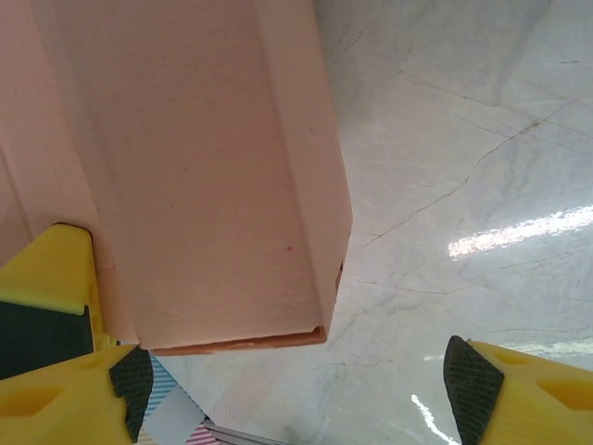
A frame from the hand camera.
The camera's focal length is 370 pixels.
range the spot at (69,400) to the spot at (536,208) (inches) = 7.1
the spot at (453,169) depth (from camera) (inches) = 6.7
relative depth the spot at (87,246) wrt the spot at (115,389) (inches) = 2.9
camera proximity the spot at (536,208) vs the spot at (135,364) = spot at (135,364)
